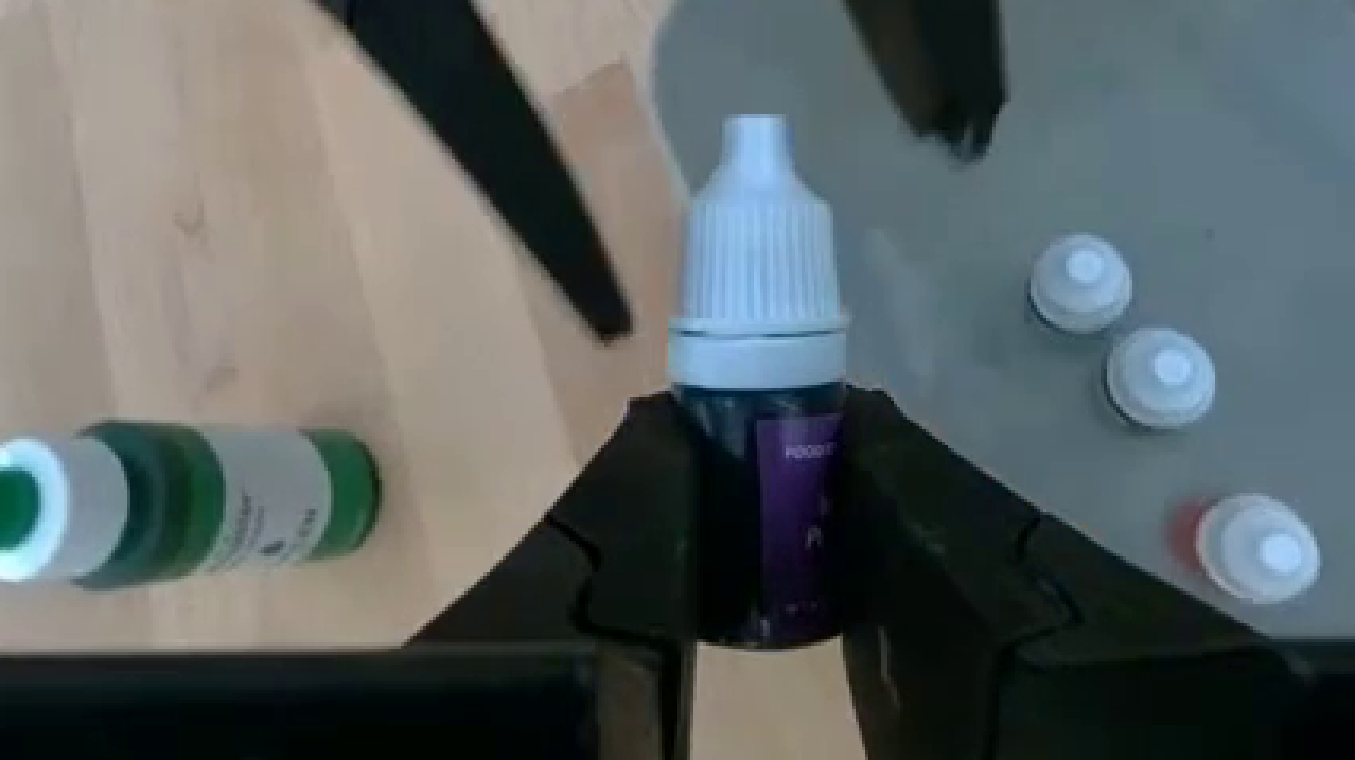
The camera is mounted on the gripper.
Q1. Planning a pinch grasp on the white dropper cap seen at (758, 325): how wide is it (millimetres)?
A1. About 14 millimetres.

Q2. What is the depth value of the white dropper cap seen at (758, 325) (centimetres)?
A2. That's 9.4 centimetres.

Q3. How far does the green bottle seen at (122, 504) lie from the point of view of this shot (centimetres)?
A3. It's about 19.8 centimetres away.

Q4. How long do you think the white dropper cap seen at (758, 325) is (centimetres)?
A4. Best guess, 2.6 centimetres.

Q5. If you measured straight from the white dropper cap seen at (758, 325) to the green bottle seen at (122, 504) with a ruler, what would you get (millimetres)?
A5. 159 millimetres

